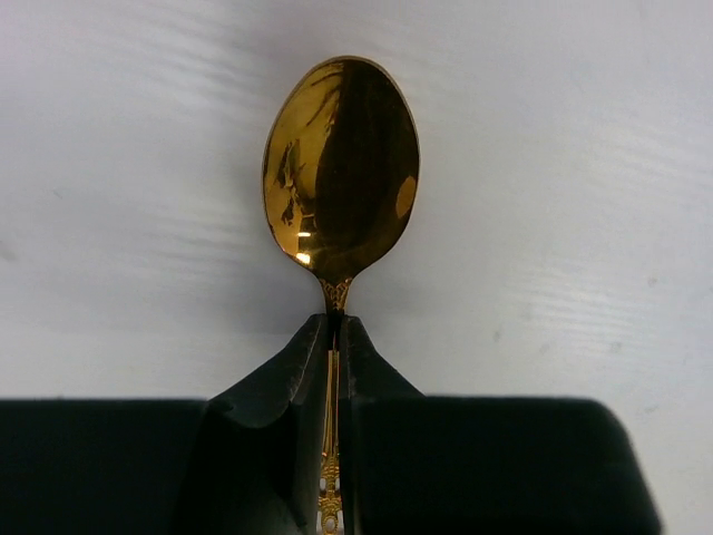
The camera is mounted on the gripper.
<question>Not the pixel distance, the real one: how far is the table seen at (579,167) from the surface at (506,33)?
[1] 0.046 m [2] 0.079 m [3] 0.027 m</question>
<answer>1</answer>
<question>Judging by depth only, is the surface at (173,18) nearer to the viewer than the table seen at (579,167)?
[1] No [2] Yes</question>
<answer>2</answer>
<question>Work out how far the spoon seen at (340,167) is from the camera's viewpoint.
[1] 0.322 m [2] 0.538 m [3] 0.193 m [4] 0.116 m</question>
<answer>4</answer>
<question>Is it the surface at (60,352) or the surface at (506,33) that's closer to the camera?
[1] the surface at (506,33) [2] the surface at (60,352)</question>
<answer>1</answer>
